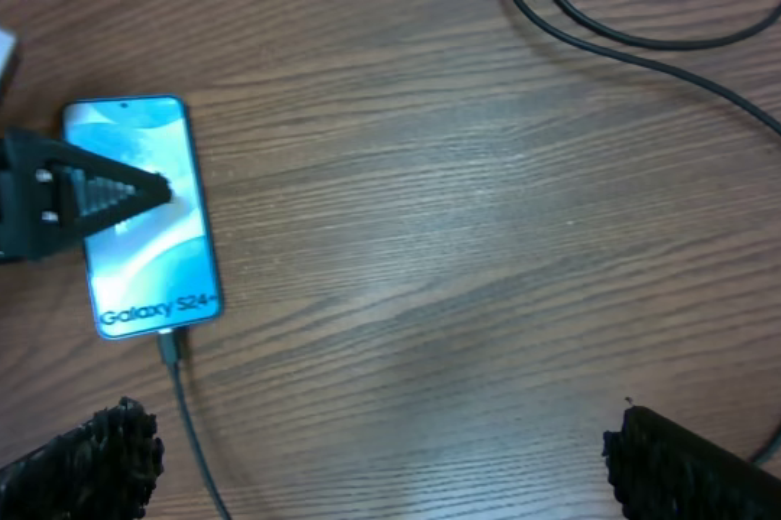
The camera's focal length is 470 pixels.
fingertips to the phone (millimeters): 273
